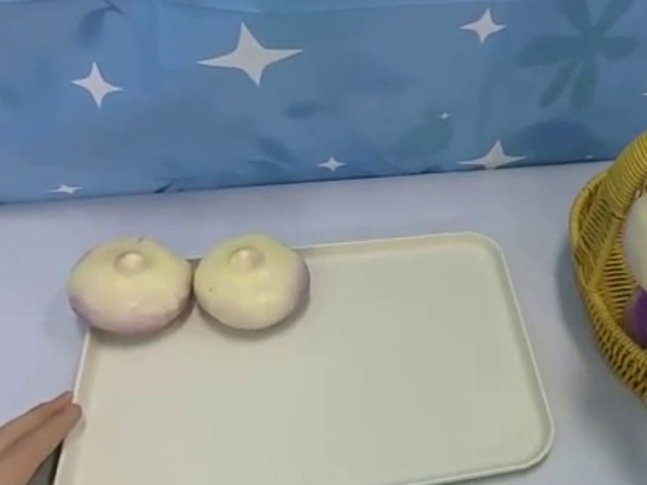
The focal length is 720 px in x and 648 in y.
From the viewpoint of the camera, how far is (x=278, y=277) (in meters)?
0.538

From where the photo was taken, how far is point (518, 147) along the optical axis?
0.622 metres

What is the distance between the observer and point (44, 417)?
50.4 cm

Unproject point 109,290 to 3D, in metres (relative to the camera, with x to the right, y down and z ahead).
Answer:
(-0.134, 0.033, 0.530)

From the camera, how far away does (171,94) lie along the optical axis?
0.533 metres

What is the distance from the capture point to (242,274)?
0.535 meters

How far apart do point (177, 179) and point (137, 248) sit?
5.04 inches

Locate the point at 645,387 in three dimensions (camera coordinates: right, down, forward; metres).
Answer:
(0.212, 0.110, 0.459)

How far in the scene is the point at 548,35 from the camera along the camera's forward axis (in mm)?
506

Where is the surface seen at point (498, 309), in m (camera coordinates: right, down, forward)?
(0.131, 0.058, 0.543)

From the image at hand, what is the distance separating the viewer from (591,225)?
0.451 metres

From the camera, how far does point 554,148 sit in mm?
622

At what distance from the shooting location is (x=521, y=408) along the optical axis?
1.596ft
